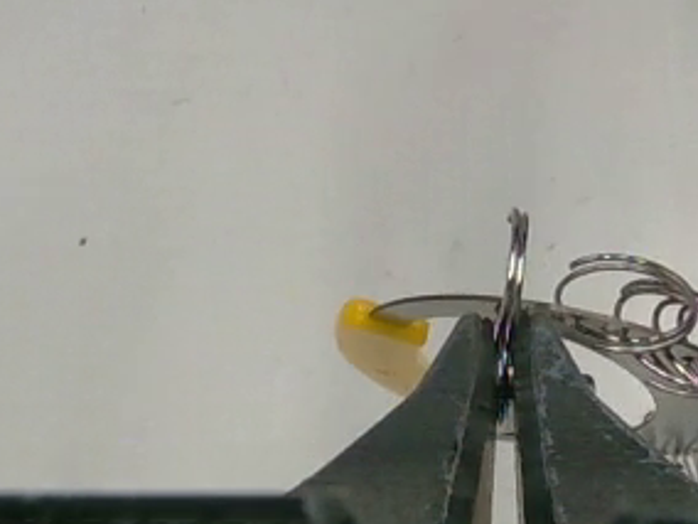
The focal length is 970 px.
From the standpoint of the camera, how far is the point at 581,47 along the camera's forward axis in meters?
0.512

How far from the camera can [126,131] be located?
0.611 meters

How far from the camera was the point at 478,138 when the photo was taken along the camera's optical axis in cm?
51.8

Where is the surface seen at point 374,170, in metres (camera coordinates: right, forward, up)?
(0.015, 0.536, 0.050)

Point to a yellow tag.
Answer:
(374,330)

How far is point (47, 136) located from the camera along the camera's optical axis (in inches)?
24.95

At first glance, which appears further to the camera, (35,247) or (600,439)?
(35,247)

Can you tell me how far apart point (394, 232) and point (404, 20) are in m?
0.132

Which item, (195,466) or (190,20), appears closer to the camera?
(195,466)

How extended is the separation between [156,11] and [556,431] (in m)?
0.587

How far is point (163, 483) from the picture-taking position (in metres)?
0.523

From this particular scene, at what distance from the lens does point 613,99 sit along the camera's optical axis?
19.46 inches

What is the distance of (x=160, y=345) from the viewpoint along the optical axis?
1.807 feet

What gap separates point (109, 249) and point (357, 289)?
159mm

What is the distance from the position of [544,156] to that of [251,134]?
176 mm

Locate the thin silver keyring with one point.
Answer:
[514,262]

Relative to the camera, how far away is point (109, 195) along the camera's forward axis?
0.600 m

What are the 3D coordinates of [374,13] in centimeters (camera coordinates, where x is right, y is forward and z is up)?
(1.6, 57.2, 14.7)

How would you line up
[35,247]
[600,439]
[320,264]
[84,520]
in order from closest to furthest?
[84,520] < [600,439] < [320,264] < [35,247]
